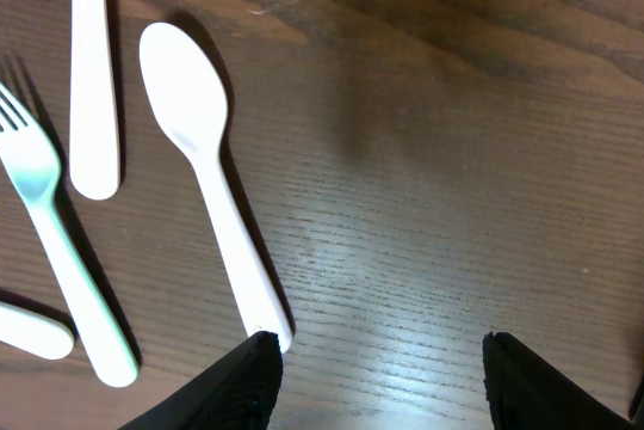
What is the two-direction offset between the gripper axis and the loose spoon at (214, 190)? Give it in cm. Use a full sentence. Aiming the tool tip at the loose spoon at (214, 190) without moving forward requires 7.5 cm left and 0.4 cm up.
Determine whether the fork at (47, 227) is within 8 cm of the end-effector fingertips. Answer yes or no. No.
Forward distance along the tool axis, fingertips to the loose spoon at (214, 190)? Give it in cm. Use a full sentence. The forward offset of the loose spoon at (214, 190) from the gripper's fingertips along the approach axis is 9.4 cm.
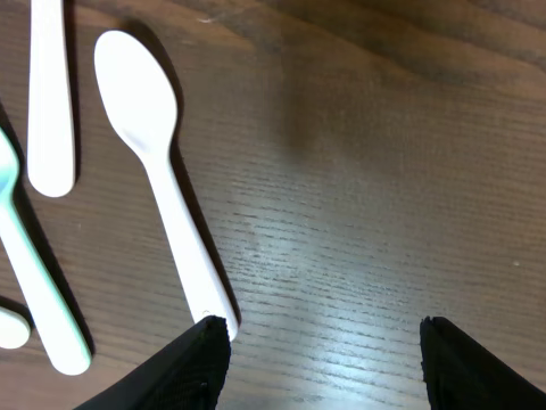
What is the two-direction offset between the gripper axis and the white spoon at (148, 126)? Give it in cm. Use a full sentence. Aiming the tool tip at the white spoon at (148, 126) without moving forward requires 8.0 cm left and 3.0 cm up.
Determine whether the pale fork at (5, 194) is within 30 cm of the end-effector fingertips. Answer yes or no. Yes.
Forward distance along the tool axis, fingertips to the white spoon at (148, 126)? Give it in cm. Use a full sentence. The forward offset of the white spoon at (148, 126) from the gripper's fingertips along the approach axis is 9.9 cm.
